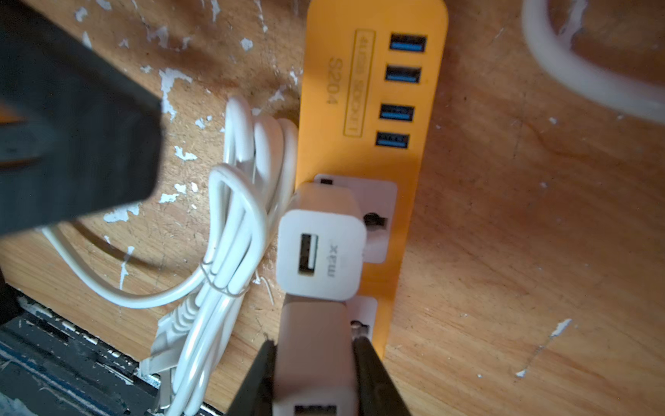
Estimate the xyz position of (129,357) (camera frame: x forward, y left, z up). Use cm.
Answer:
(19.6, 16.3, -11.2)

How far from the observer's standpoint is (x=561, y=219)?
5.15 inches

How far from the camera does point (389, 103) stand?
97mm

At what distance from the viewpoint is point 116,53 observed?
132 millimetres

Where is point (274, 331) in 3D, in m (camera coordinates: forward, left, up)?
(0.166, 0.038, -0.075)

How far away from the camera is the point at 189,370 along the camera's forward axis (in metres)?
0.137

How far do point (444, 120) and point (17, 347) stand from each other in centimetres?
37.3

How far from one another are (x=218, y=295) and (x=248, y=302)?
3.5 cm

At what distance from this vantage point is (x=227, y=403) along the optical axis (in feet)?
0.625

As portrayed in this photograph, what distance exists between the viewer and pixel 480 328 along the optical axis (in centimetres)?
15.0

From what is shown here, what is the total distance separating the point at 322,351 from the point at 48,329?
27.0 cm

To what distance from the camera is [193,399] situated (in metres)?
0.145

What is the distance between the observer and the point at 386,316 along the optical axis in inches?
4.62

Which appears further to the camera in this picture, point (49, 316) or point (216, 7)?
point (49, 316)

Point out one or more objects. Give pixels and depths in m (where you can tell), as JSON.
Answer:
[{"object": "socket", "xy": [367, 313]}, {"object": "orange power strip", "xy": [366, 100], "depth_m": 0.097}, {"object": "white plug", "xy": [313, 384], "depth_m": 0.066}]

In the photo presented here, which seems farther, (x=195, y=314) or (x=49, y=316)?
(x=49, y=316)

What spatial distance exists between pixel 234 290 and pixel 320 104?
95 mm

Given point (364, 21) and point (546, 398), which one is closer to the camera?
point (364, 21)
